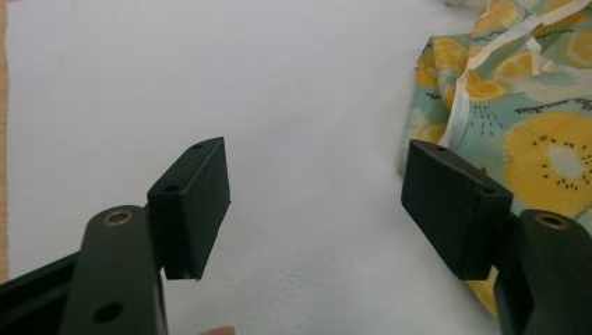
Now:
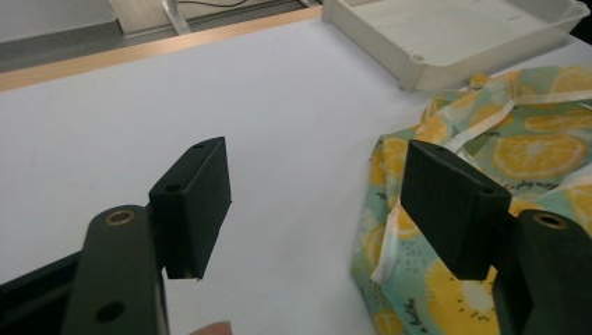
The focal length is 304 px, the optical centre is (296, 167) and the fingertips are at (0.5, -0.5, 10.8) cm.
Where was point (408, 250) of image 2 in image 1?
[482, 113]
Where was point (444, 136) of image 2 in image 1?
[515, 17]
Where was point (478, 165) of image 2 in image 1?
[546, 62]
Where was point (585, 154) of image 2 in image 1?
out of view
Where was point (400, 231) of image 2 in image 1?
[470, 97]
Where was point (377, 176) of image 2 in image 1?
[426, 79]
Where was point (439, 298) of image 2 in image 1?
[519, 162]
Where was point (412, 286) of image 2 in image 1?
[486, 152]
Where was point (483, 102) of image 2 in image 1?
out of view
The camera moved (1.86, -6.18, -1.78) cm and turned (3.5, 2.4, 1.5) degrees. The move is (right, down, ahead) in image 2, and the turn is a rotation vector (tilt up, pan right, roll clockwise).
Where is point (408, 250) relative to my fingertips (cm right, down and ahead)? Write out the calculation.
In image 1: (482, 113)
Lens distortion: small
Corrected for the turn = (482, 113) rotated by (-3.5, -2.4, -1.5) degrees = (462, 129)
Disparity in y = 129 - 250 = -121 px
Pixels from centre = 129 - 167 = -38 px
Depth = (focal length * move down - pixels from centre * move ahead) / disparity = (304 * (-6.18) - (-38) * (-1.78)) / (-121) = (-1878.72 - 67.64) / (-121) = -1946.36 / (-121) = 16.1 cm
Right of the camera = (x - centre x) * depth / focal length = (408 - 296) * 16.1 / 304 = 5.9 cm
Down from the camera = (y - centre y) * depth / focal length = (250 - 167) * 16.1 / 304 = 4.4 cm
From the fingertips = (right, down, depth) - fingertips = (5.9, 4.4, 16.1) - (0.5, -0.5, 10.8) = (5.4, 4.9, 5.3) cm
If I closed now, would that point be between the fingertips? no
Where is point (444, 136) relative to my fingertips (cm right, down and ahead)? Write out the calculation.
In image 1: (515, 17)
Lens distortion: small
Corrected for the turn = (515, 17) rotated by (-3.5, -2.4, -1.5) degrees = (487, 38)
Disparity in y = 38 - 136 = -98 px
Pixels from centre = 38 - 167 = -129 px
Depth = (focal length * move down - pixels from centre * move ahead) / disparity = (304 * (-6.18) - (-129) * (-1.78)) / (-98) = (-1878.72 - 229.62) / (-98) = -2108.34 / (-98) = 21.5 cm
Right of the camera ~ 10.6 cm
Down from the camera ~ -2.3 cm
From the fingertips = (right, down, depth) - fingertips = (10.6, -2.3, 21.5) - (0.5, -0.5, 10.8) = (10.1, -1.8, 10.7) cm
If I closed now, would that point be between the fingertips? no
